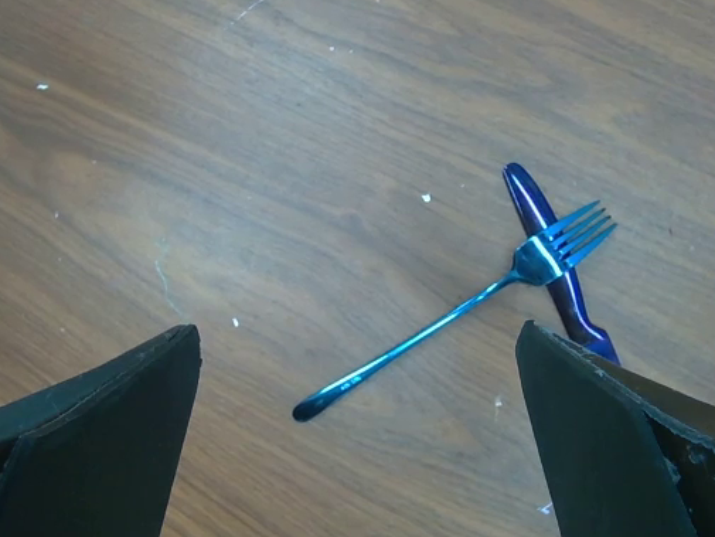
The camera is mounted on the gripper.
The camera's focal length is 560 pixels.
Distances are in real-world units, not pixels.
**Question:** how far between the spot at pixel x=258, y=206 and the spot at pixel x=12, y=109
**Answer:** Approx. 20.1 centimetres.

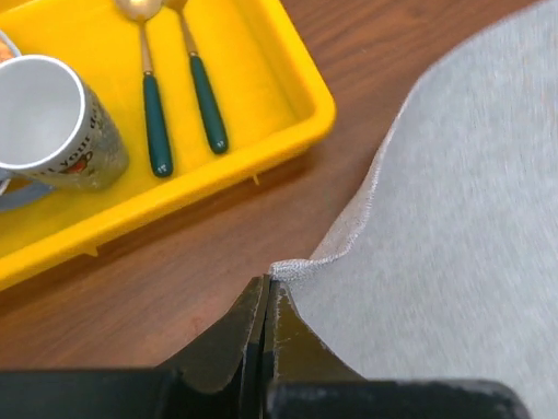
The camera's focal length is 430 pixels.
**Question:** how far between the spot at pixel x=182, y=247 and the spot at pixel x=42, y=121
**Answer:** Approx. 11.9 centimetres.

